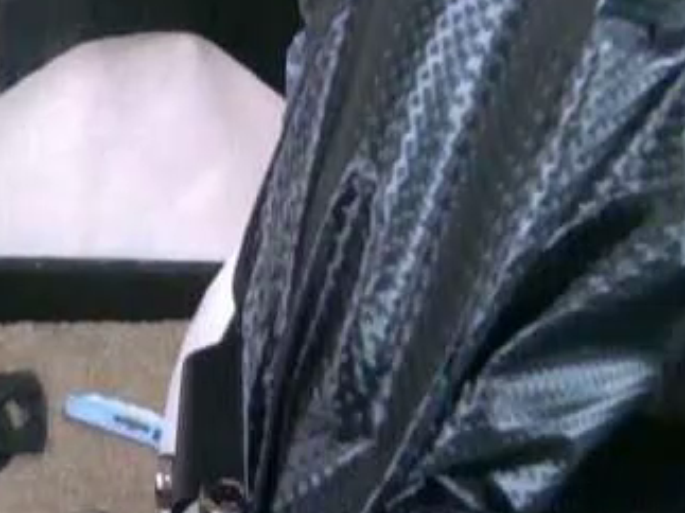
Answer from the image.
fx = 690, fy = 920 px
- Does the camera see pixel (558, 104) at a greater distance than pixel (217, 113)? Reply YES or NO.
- NO
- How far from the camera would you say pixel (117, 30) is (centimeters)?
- 43.1cm
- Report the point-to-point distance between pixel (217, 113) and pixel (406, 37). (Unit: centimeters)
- 47.1cm
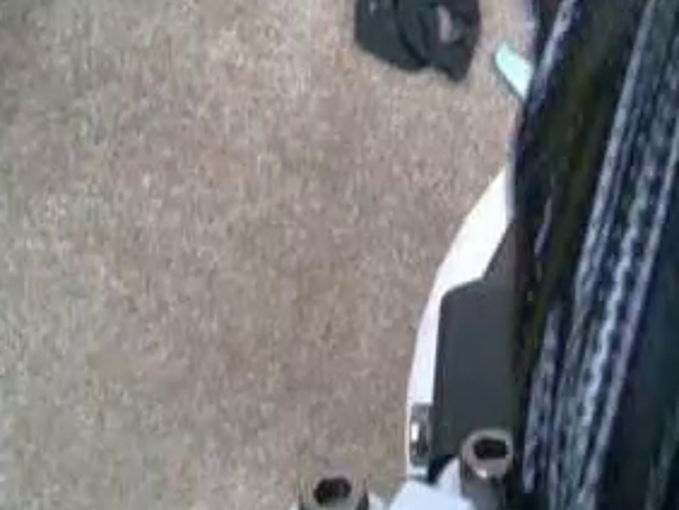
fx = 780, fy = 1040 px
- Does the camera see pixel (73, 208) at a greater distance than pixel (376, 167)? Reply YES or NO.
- NO
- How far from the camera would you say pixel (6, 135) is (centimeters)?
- 41.0cm
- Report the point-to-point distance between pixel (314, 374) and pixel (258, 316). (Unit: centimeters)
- 3.8cm
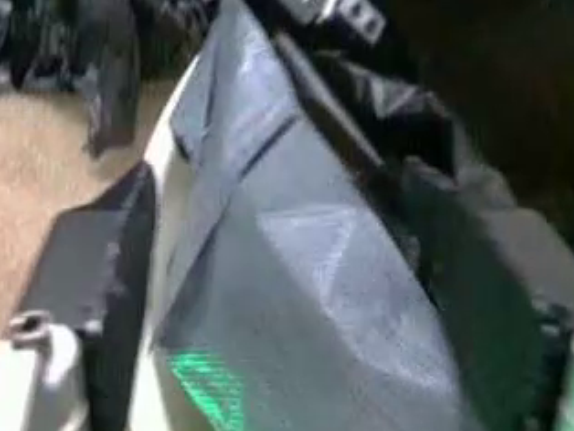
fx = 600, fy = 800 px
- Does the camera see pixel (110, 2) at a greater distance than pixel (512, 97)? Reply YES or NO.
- YES
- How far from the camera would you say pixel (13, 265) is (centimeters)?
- 54.7cm
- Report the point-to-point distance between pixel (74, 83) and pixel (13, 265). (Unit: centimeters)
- 19.5cm
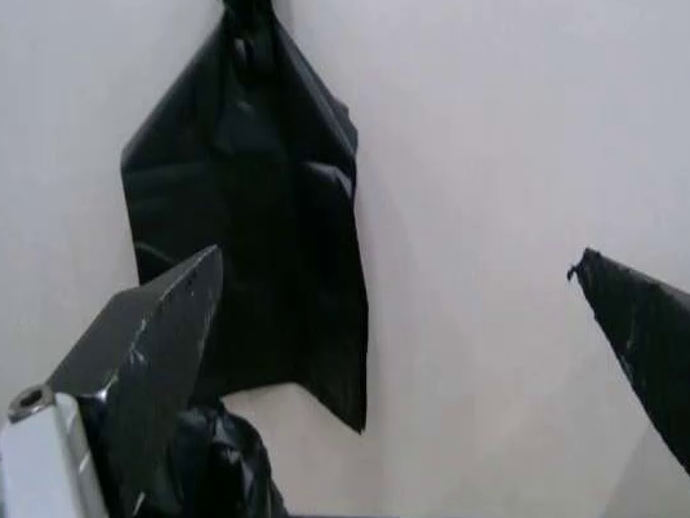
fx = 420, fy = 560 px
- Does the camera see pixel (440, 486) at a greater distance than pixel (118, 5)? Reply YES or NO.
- YES
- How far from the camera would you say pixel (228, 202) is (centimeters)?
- 49.7cm
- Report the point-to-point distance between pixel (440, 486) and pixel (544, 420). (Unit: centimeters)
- 15.9cm
